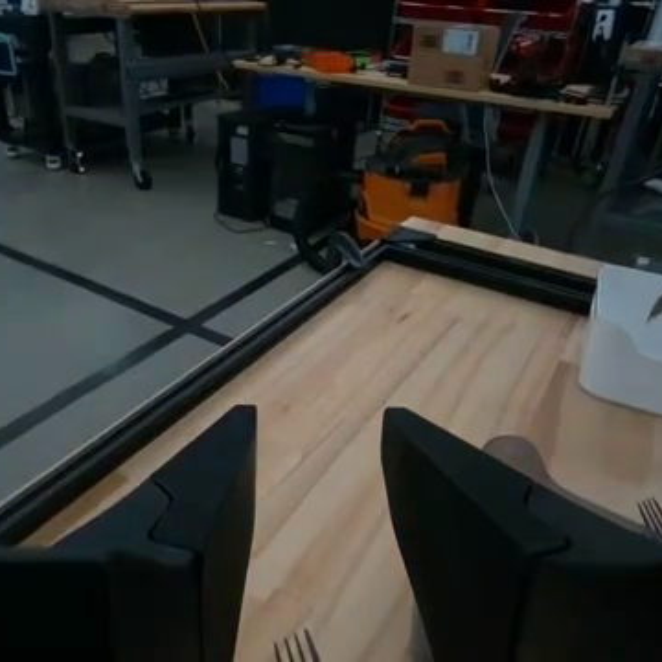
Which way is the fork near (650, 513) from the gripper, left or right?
Right, that's it.

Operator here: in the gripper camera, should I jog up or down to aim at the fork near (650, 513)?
Down.

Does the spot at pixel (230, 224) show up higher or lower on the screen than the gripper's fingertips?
In the image, the spot at pixel (230, 224) appears higher than the gripper's fingertips.

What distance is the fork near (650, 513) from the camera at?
43.2 centimeters.

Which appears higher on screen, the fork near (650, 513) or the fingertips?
The fingertips are higher in the image.

